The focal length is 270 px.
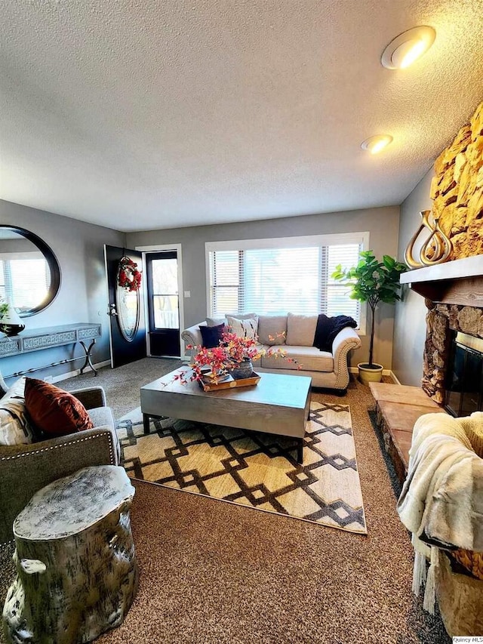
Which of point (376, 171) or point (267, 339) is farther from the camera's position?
point (267, 339)

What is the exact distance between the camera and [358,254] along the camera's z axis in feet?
13.6

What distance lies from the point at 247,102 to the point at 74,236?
12.8ft

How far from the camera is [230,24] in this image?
3.80 ft

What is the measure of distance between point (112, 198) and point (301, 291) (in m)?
3.06

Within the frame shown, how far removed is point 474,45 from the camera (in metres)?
1.28

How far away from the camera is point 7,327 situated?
3.25 metres

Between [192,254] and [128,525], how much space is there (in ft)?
14.8

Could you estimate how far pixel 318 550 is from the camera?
1.40 metres

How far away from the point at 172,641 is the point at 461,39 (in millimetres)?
2843

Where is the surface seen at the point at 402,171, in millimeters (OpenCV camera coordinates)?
(1636, -1525, 2740)

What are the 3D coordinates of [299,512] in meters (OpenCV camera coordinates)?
(0.36, 1.16, 1.64)

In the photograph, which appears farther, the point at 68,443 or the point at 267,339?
the point at 267,339

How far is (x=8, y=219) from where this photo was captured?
350cm

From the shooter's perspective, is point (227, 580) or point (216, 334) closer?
point (227, 580)

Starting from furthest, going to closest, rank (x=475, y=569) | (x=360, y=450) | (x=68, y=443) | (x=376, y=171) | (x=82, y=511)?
1. (x=376, y=171)
2. (x=360, y=450)
3. (x=68, y=443)
4. (x=82, y=511)
5. (x=475, y=569)

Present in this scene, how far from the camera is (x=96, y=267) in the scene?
486 cm

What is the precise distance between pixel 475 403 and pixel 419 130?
2014 millimetres

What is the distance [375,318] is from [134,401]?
3631 millimetres

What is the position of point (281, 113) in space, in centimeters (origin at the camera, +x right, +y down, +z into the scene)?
(26, -137, 177)

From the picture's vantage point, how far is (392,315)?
407 centimetres

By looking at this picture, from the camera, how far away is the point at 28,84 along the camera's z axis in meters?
1.50

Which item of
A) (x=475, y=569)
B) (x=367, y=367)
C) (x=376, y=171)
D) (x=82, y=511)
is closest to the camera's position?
(x=475, y=569)
